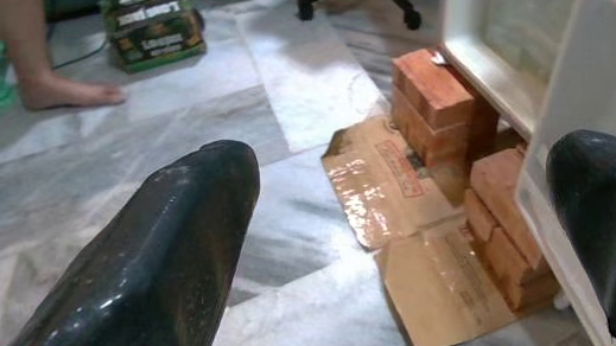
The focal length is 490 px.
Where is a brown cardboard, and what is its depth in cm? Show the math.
Location: (445, 298)
Edges: (419, 233), (469, 339)
Apparent span = sqrt((469 - 419)^2 + (339 - 233)^2) = 117 px
Actual span ≈ 22.0 cm
Distance = focal length * actual span / apparent span = 490 * 22.0 / 117 = 92.1 cm
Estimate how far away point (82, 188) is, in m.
1.088
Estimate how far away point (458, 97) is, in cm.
98.1
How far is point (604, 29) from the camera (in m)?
0.459
